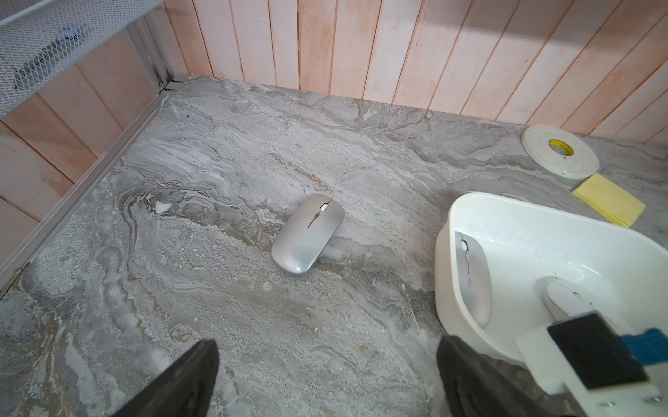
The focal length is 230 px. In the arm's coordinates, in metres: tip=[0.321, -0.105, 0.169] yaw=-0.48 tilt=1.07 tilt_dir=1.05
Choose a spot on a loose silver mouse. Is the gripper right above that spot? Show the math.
Loose silver mouse: at (308, 235)
Spot straight below the gripper: (315, 368)
Offset right in the image ≈ -0.014 m
Offset up in the image ≈ 0.121 m
Image right, in the arm's axes = (cos(yaw), sin(yaw)) = (cos(-0.48), sin(-0.48)) = (0.887, -0.462)
Image up, in the arm's axes = (-sin(yaw), cos(yaw)) = (0.462, 0.887)
Move = offset right · image right + offset up · image up = -0.014 · (0.887, -0.462) + 0.121 · (0.462, 0.887) = (0.043, 0.114) m
New position = tip + move = (0.321, -0.105) + (0.043, 0.114) = (0.364, 0.009) m
Length of the move = √(0.043² + 0.114²) = 0.122 m
Lined up (within 0.02 m)? 0.122 ≥ 0.02, so no
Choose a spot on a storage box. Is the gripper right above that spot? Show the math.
Storage box: at (442, 273)
Spot straight below the gripper: (315, 368)
Offset right in the image ≈ 0.128 m
Offset up in the image ≈ 0.075 m
Image right, in the arm's axes = (cos(yaw), sin(yaw)) = (cos(-0.48), sin(-0.48)) = (0.887, -0.462)
Image up, in the arm's axes = (-sin(yaw), cos(yaw)) = (0.462, 0.887)
Move = offset right · image right + offset up · image up = 0.128 · (0.887, -0.462) + 0.075 · (0.462, 0.887) = (0.148, 0.007) m
New position = tip + move = (0.321, -0.105) + (0.148, 0.007) = (0.469, -0.098) m
Length of the move = √(0.148² + 0.007²) = 0.148 m
Lined up (within 0.02 m)? 0.148 ≥ 0.02, so no
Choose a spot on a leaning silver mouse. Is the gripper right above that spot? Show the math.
Leaning silver mouse: at (474, 278)
Spot straight below the gripper: (315, 368)
Offset right in the image ≈ 0.169 m
Offset up in the image ≈ 0.076 m
Image right, in the arm's axes = (cos(yaw), sin(yaw)) = (cos(-0.48), sin(-0.48)) = (0.887, -0.462)
Image up, in the arm's axes = (-sin(yaw), cos(yaw)) = (0.462, 0.887)
Move = offset right · image right + offset up · image up = 0.169 · (0.887, -0.462) + 0.076 · (0.462, 0.887) = (0.185, -0.011) m
New position = tip + move = (0.321, -0.105) + (0.185, -0.011) = (0.506, -0.116) m
Length of the move = √(0.185² + (-0.011)²) = 0.185 m
Lined up (within 0.02 m)? 0.185 ≥ 0.02, so no
